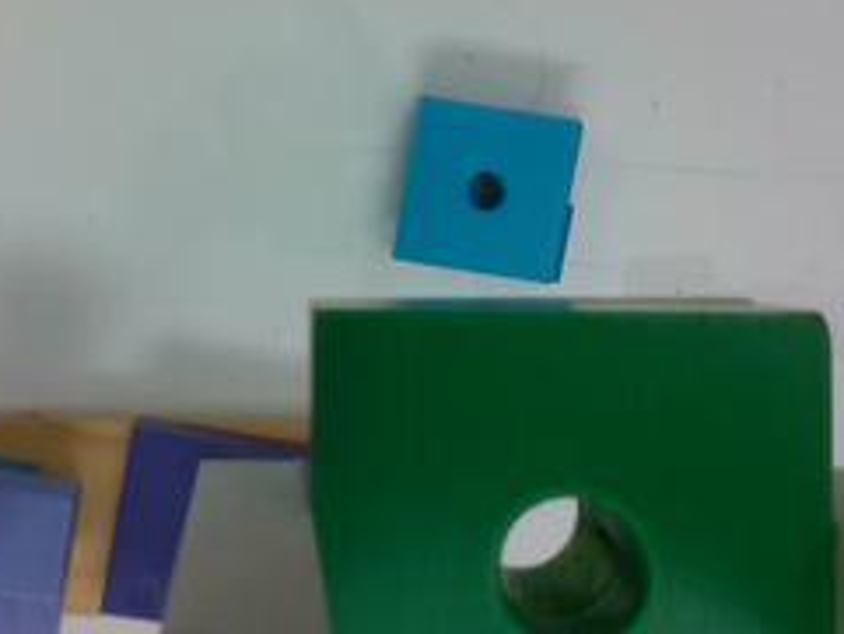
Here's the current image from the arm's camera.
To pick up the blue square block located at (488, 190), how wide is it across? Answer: about 6.8 cm
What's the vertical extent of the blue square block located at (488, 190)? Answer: about 2.6 cm
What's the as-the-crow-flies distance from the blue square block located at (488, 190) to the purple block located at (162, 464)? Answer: about 17.9 cm
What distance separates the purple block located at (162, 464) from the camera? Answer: about 44.4 cm
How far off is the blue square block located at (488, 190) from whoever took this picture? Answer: about 46.1 cm
